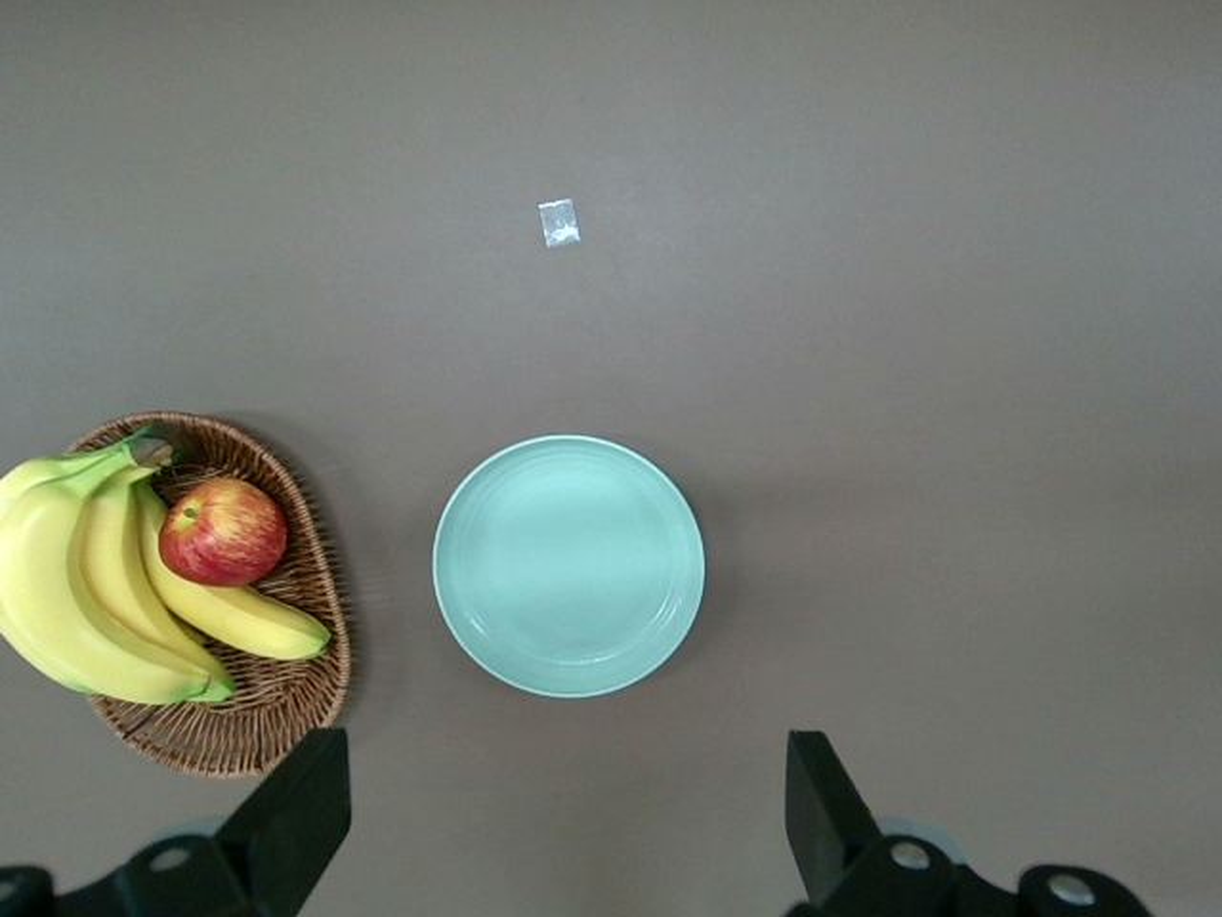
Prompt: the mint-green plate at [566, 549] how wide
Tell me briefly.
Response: Roughly 19.7 centimetres.

